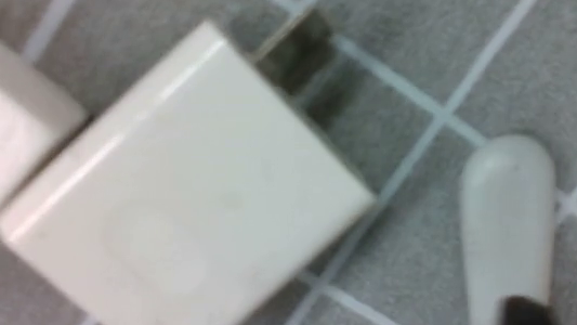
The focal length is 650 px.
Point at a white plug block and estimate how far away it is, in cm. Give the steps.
Pixel: (185, 243)
Opposite edges: (80, 308), (292, 108)
Apparent size = √((292 − 80)² + (308 − 108)²) = 291 px
True size ≈ 5.2 cm
Depth = focal length × true size / apparent size = 650 × 5.2 / 291 = 11.6 cm
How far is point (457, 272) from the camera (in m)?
0.161
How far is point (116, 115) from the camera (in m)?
0.114
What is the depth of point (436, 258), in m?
0.159
